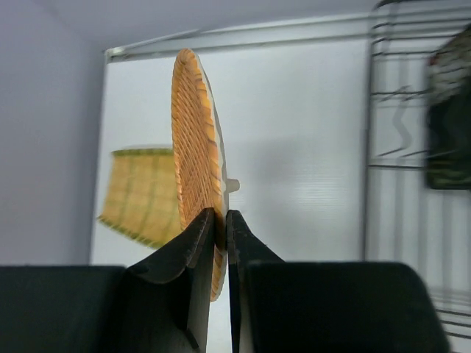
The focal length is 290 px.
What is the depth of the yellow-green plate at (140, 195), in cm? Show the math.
Physical size ≈ 17.3 cm
Opposite edges: (131, 149), (142, 244)
Size in pixels = sqrt((142 - 131)^2 + (244 - 149)^2) = 96 px
Depth = focal length * physical size / size in pixels = 290 * 17.3 / 96 = 52.3 cm
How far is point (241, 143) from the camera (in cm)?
48.9
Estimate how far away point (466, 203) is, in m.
0.395
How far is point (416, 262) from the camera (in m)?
0.403
